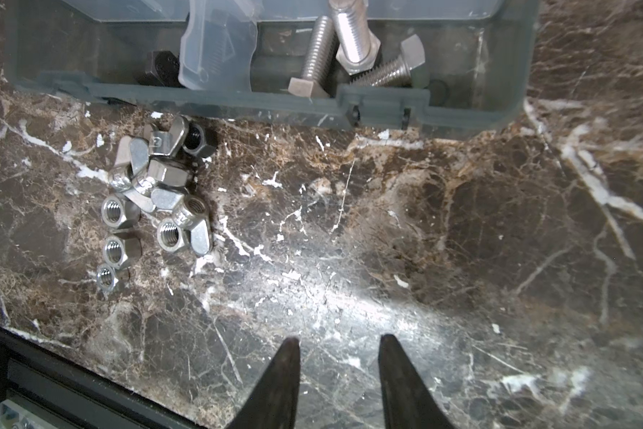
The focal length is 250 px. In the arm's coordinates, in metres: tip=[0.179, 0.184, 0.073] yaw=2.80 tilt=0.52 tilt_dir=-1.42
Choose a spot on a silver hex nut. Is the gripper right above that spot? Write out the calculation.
Silver hex nut: pixel (122, 245)
Where the gripper would land: (363, 292)
Gap right in the picture ~ -0.186 m
Gap up in the picture ~ 0.025 m
Picture right, in the arm's axes = (cos(yaw), sin(yaw)) = (cos(2.80), sin(2.80)) = (-0.942, 0.335)
Picture up, in the arm's axes = (-sin(yaw), cos(yaw)) = (-0.335, -0.942)
Move = gap right * picture right + gap up * picture up = -0.186 * (-0.942, 0.335) + 0.025 * (-0.335, -0.942) = (0.167, -0.086) m
Goal = tip + move = (0.179, 0.184) + (0.167, -0.086) = (0.346, 0.098) m
Distance to move = sqrt(0.167**2 + (-0.086)**2) = 0.188 m
Lined up (within 0.02 m)? 0.188 >= 0.02, so no
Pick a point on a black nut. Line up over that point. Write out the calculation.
Black nut: pixel (199, 146)
Where the gripper would land: (363, 292)
Gap right in the picture ~ -0.112 m
Gap up in the picture ~ 0.092 m
Picture right, in the arm's axes = (cos(yaw), sin(yaw)) = (cos(2.80), sin(2.80)) = (-0.942, 0.335)
Picture up, in the arm's axes = (-sin(yaw), cos(yaw)) = (-0.335, -0.942)
Move = gap right * picture right + gap up * picture up = -0.112 * (-0.942, 0.335) + 0.092 * (-0.335, -0.942) = (0.075, -0.124) m
Goal = tip + move = (0.179, 0.184) + (0.075, -0.124) = (0.254, 0.060) m
Distance to move = sqrt(0.075**2 + (-0.124)**2) = 0.145 m
Lined up before moving (within 0.02 m)? 0.145 >= 0.02, so no
